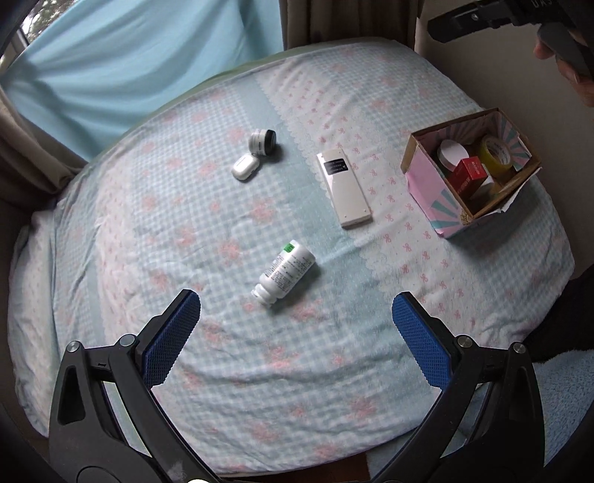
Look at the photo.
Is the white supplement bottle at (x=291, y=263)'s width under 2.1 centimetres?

No

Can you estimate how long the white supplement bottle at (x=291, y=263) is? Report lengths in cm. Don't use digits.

Eleven centimetres

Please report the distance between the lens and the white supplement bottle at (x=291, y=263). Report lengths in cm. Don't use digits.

Thirty-three centimetres

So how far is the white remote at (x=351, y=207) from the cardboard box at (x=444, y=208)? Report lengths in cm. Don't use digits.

Sixteen centimetres

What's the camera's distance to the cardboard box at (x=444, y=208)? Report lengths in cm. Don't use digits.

Thirty-two centimetres

